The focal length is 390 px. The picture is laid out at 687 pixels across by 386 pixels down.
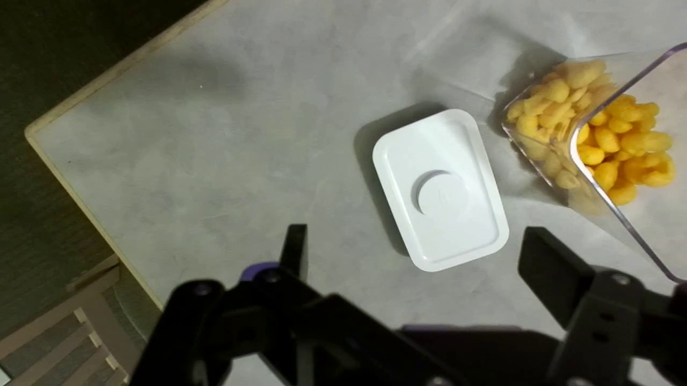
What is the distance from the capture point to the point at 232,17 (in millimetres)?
389

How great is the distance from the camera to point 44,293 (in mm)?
1420

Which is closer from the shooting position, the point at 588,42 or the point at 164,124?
the point at 588,42

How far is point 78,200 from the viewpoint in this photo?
461mm

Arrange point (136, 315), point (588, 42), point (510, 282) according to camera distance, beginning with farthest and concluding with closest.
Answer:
point (136, 315), point (510, 282), point (588, 42)

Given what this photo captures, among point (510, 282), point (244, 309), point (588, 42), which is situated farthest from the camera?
point (510, 282)

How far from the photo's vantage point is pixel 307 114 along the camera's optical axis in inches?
16.27

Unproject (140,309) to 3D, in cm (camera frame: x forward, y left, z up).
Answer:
(85.6, 44.5, -24.9)

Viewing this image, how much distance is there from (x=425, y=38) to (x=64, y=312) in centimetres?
77.4

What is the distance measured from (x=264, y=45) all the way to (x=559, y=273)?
351mm

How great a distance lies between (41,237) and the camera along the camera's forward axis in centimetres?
134.6

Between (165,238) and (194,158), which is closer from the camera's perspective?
(194,158)

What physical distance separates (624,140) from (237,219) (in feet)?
1.303

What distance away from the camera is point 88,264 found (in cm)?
137.0

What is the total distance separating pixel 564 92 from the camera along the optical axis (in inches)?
13.54

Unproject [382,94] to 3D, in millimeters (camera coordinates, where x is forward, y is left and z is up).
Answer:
(403, -38, 104)

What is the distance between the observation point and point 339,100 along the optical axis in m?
0.407

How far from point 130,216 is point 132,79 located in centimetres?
15.7

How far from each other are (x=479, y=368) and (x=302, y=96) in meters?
0.360

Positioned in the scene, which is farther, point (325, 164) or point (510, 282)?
point (510, 282)

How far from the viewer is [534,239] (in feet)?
0.490

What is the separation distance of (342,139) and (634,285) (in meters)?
0.329

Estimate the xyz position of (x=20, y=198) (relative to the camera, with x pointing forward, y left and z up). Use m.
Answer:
(1.304, 1.074, -0.010)
